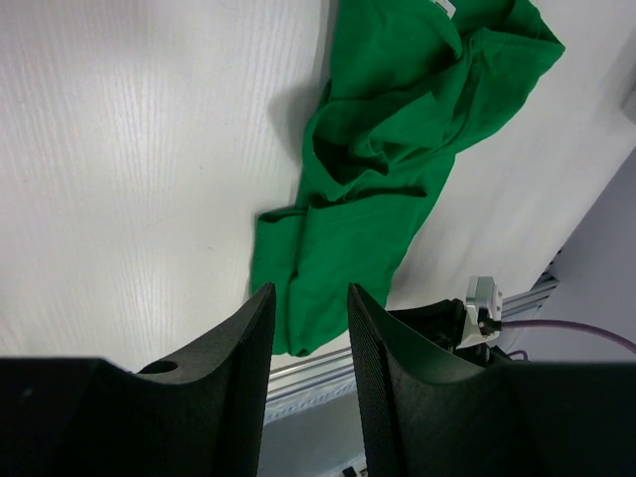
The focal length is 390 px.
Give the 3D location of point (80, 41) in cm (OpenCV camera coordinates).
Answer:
(-12.9, -10.8, 20.9)

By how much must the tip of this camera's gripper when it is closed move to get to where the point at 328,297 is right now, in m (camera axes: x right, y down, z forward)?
(0.014, 0.045, 0.284)

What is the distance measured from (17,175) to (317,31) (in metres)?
0.212

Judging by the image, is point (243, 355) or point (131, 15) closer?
point (243, 355)

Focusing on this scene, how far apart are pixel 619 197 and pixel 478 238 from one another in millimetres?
379

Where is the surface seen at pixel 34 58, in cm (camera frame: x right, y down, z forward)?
(-15.1, -9.7, 20.4)

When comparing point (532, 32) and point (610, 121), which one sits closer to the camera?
point (532, 32)

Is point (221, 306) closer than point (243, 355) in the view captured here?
No

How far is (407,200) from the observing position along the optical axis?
373 mm

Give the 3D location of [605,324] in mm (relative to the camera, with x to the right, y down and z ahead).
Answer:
(575, 168, 774)

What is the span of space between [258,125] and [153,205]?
0.098 metres

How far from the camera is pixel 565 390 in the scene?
0.033 m

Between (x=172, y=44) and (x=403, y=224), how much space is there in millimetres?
261

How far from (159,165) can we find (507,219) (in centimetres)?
47.7

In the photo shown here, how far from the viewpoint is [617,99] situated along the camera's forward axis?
0.499 m

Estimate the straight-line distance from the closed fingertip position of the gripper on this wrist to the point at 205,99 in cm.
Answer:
17.3

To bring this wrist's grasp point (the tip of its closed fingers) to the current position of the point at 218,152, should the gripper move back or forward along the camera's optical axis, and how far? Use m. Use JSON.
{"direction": "forward", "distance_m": 0.137}

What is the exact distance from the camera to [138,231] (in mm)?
295

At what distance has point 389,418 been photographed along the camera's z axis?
2.78 inches

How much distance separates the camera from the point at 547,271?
2.810ft

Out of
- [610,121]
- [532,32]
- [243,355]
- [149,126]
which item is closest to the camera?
[243,355]

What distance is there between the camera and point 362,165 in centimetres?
29.9

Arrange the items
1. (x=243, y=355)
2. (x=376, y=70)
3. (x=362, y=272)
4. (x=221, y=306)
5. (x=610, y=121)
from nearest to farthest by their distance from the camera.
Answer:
1. (x=243, y=355)
2. (x=376, y=70)
3. (x=221, y=306)
4. (x=362, y=272)
5. (x=610, y=121)

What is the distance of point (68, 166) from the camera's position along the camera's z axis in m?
0.244

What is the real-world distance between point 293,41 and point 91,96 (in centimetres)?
13.1

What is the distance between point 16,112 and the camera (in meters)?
0.215

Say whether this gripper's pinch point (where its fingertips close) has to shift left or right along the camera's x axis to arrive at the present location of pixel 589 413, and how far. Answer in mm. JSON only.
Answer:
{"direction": "right", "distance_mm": 26}
